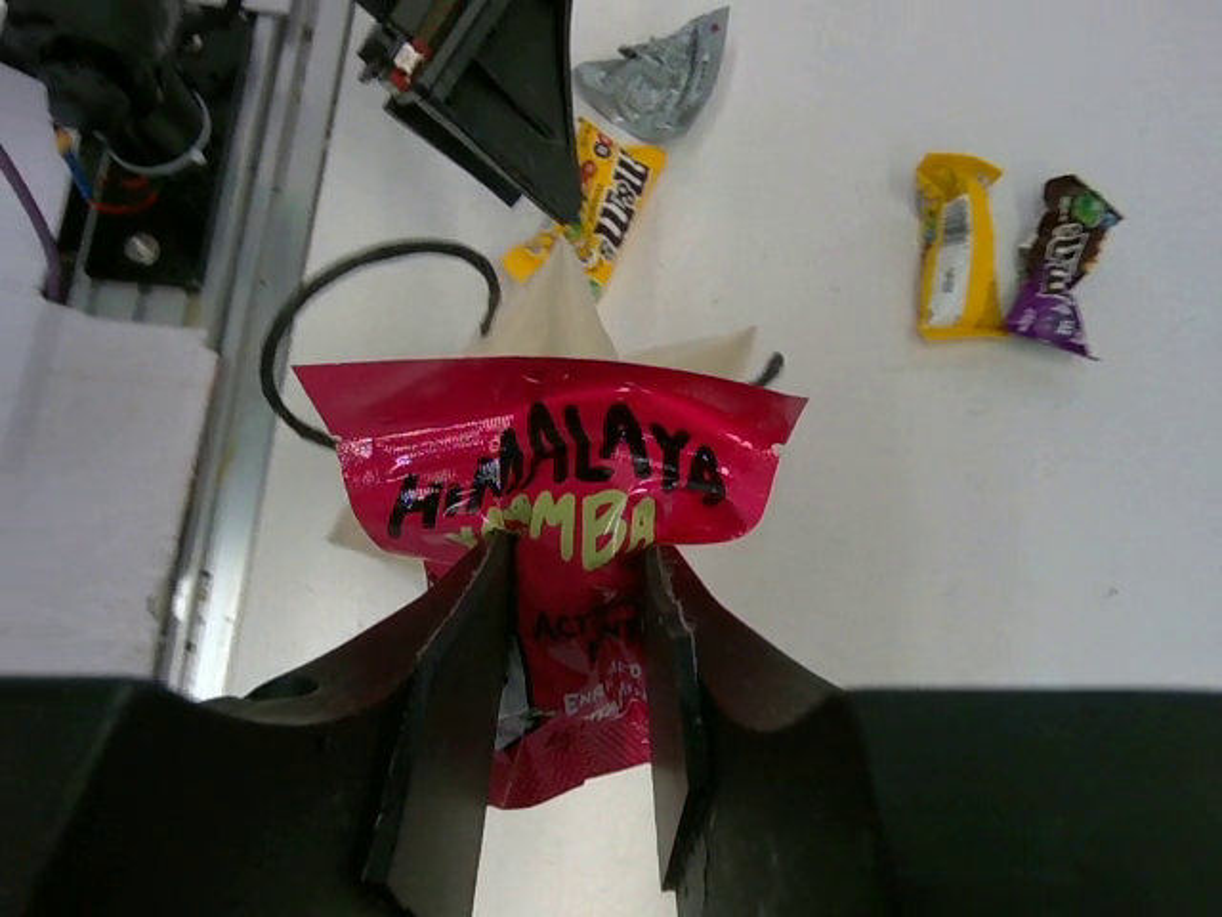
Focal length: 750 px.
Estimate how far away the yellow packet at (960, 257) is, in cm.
47.7
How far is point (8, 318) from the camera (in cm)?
46.0
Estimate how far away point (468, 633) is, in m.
0.094
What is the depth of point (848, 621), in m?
0.454
